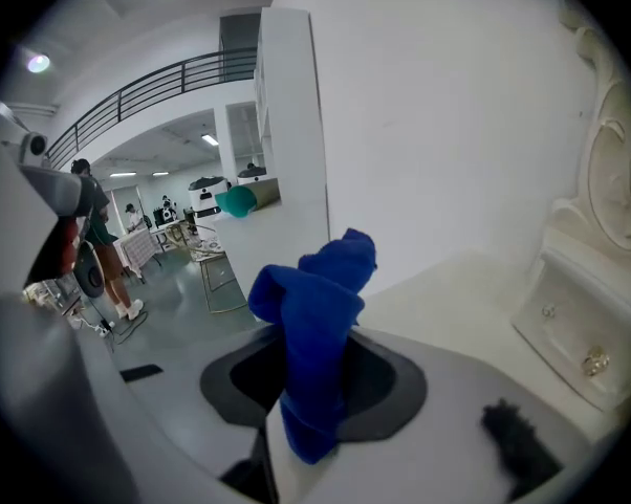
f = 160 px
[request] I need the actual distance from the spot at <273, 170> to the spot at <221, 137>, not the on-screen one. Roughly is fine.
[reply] 182 centimetres.
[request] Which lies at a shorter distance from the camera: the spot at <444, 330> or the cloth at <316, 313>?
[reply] The cloth at <316, 313>.
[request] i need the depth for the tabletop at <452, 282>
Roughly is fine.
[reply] 17 centimetres.
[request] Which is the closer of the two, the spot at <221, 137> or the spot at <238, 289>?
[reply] The spot at <238, 289>.
